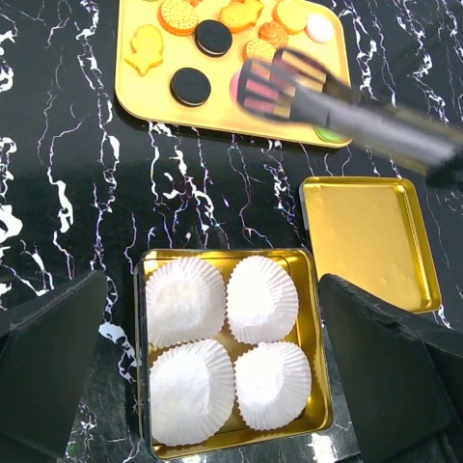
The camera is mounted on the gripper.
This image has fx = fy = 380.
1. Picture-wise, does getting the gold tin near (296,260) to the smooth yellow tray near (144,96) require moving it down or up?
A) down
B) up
B
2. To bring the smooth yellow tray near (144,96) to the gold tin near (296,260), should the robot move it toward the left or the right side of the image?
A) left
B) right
B
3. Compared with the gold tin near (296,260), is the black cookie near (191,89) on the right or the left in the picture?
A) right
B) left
B
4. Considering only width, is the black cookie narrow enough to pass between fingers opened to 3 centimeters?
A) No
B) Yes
A
